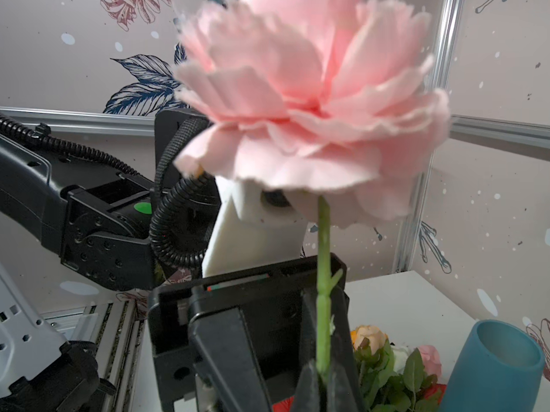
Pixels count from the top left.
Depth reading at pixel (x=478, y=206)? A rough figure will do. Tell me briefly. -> Its depth is about 25 inches.
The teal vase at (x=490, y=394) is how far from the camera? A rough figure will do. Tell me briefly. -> It's about 11 inches away.
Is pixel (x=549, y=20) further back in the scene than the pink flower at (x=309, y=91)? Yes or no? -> yes
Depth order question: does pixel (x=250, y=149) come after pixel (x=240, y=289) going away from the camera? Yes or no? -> no
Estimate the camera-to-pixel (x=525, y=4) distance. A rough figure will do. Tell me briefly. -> Approximately 20 inches.
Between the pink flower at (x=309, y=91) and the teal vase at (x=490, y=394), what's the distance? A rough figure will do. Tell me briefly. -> They're about 14 inches apart.
